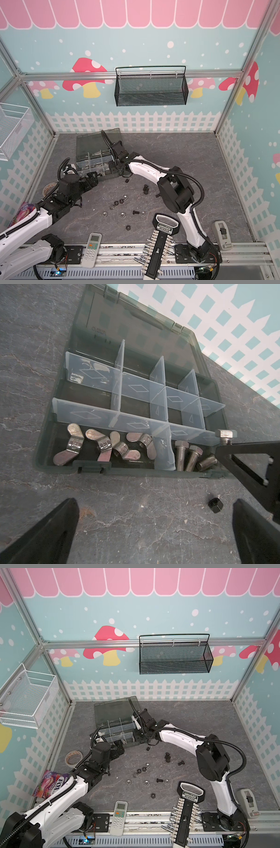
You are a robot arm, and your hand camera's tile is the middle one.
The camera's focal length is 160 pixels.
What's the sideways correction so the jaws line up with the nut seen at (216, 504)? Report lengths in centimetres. Should be 10.7 centimetres right.
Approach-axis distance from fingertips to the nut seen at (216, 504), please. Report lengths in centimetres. 11.1 centimetres more.
